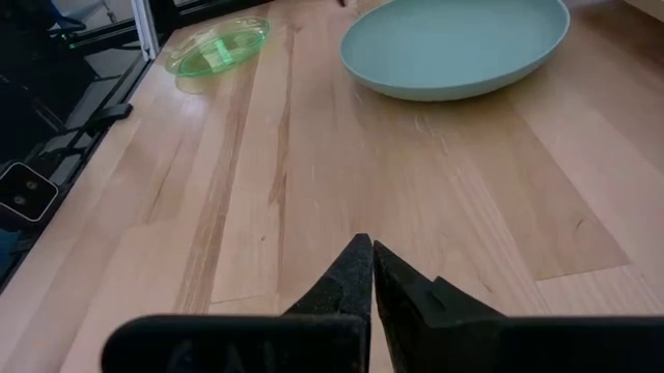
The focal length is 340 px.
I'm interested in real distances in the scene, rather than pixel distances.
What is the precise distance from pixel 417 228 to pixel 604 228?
9.9 centimetres

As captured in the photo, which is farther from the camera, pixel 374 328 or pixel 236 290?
pixel 236 290

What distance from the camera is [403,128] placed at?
27.5cm

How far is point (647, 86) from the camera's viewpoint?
0.791 feet

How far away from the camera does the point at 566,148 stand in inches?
8.73

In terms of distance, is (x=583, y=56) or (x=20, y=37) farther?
(x=20, y=37)

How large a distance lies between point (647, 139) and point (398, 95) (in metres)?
0.165

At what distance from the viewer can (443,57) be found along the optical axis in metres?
0.320

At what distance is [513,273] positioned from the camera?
17.7cm

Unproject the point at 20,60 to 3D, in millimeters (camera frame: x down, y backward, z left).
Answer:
(-242, -629, 588)

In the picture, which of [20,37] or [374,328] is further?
[20,37]

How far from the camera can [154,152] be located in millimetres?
342

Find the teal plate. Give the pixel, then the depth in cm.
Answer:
(455,47), 32.7 cm

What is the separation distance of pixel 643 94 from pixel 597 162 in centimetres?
7.9

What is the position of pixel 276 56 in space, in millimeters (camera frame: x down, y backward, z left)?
(-168, -424, 71)

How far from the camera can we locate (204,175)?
0.297 meters

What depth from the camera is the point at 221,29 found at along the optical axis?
538mm

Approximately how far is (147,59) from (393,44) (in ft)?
1.331
